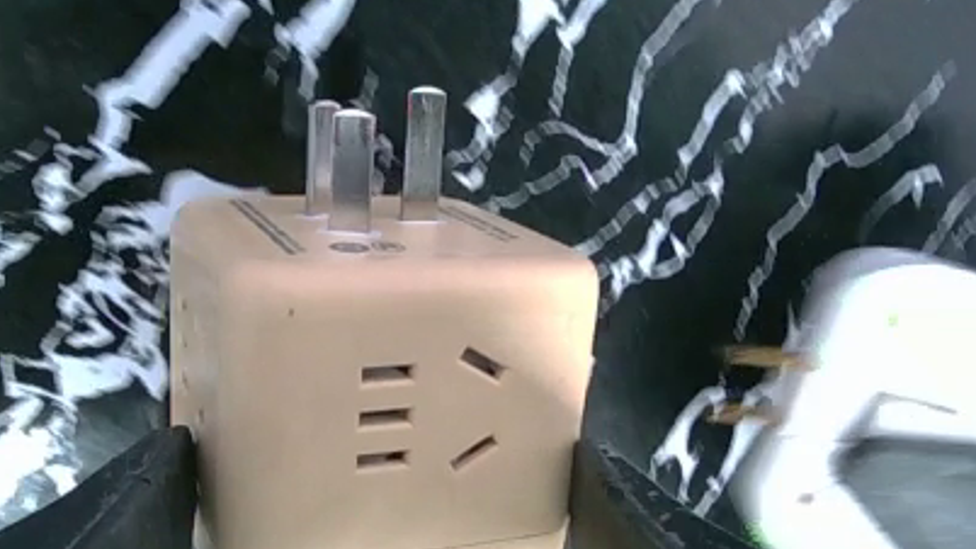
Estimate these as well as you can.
If a scanner read the photo column by column starting from the left, which would it reach first: the tan adapter at <384, 351> or the white adapter at <918, 348>? the tan adapter
After a horizontal flip of the picture, which one should I tell a viewer is the leftmost, the tan adapter at <384, 351> or the white adapter at <918, 348>? the white adapter
